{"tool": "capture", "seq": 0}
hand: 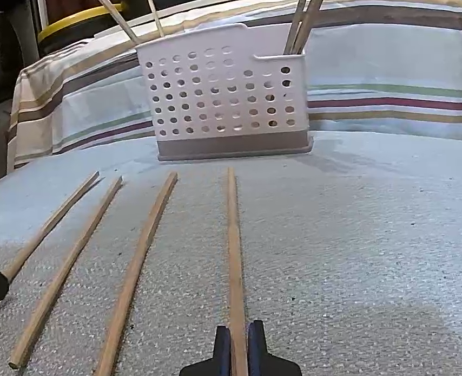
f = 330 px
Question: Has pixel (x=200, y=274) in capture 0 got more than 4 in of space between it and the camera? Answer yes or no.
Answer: Yes

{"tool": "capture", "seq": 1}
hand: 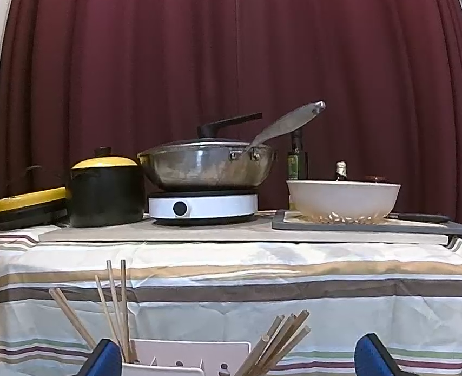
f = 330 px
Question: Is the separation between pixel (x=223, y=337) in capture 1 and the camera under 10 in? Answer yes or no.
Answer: No

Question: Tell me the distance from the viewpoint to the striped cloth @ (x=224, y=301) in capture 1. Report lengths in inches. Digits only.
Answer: 20.3

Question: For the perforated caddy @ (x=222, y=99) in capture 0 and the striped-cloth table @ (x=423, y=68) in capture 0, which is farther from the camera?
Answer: striped-cloth table

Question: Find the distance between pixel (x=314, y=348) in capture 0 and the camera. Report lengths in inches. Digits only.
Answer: 4.4

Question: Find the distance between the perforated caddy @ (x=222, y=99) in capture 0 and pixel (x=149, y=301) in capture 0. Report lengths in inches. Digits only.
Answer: 9.7

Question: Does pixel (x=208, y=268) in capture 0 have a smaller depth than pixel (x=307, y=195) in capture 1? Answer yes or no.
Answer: Yes

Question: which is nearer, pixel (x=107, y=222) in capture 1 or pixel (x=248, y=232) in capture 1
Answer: pixel (x=248, y=232) in capture 1

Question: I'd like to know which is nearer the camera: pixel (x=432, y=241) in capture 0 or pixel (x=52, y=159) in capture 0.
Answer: pixel (x=432, y=241) in capture 0

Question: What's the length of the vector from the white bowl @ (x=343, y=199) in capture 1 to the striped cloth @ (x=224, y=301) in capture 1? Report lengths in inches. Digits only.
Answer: 10.7

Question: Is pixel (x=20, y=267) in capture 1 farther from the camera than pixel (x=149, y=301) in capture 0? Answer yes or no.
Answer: Yes

